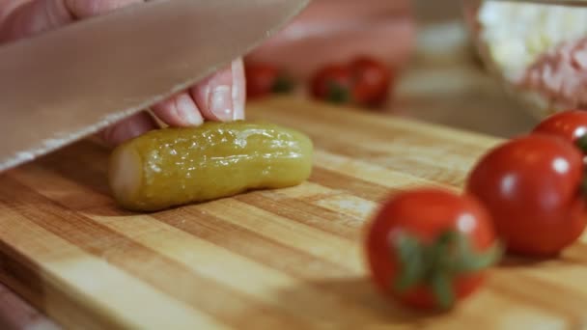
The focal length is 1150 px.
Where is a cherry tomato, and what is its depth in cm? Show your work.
Position in the image: (431, 247)
Edge pixels: (367, 258), (494, 237)
Span in pixels = sqrt((494 - 367)**2 + (258 - 237)**2) = 129 px
True span ~ 3.4 cm
Distance = focal length * true span / span in pixels = 1150 * 3.4 / 129 = 30.3 cm
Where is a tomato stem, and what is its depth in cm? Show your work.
Position in the image: (439, 262)
Edge pixels: (401, 267), (500, 256)
Span in pixels = sqrt((500 - 401)**2 + (267 - 256)**2) = 100 px
True span ~ 2.6 cm
Distance = focal length * true span / span in pixels = 1150 * 2.6 / 100 = 29.9 cm
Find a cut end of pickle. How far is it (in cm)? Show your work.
Position in the image: (125, 174)
Edge pixels: (124, 204), (126, 148)
Span in pixels = sqrt((126 - 124)**2 + (204 - 148)**2) = 56 px
True span ~ 1.9 cm
Distance = focal length * true span / span in pixels = 1150 * 1.9 / 56 = 39.0 cm
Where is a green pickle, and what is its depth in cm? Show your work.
Position in the image: (206, 163)
Edge pixels: (109, 177), (312, 150)
Span in pixels = sqrt((312 - 109)**2 + (177 - 150)**2) = 205 px
True span ~ 7.0 cm
Distance = focal length * true span / span in pixels = 1150 * 7.0 / 205 = 39.3 cm
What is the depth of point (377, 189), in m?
0.41
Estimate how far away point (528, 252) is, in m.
0.35
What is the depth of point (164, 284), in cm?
33.7
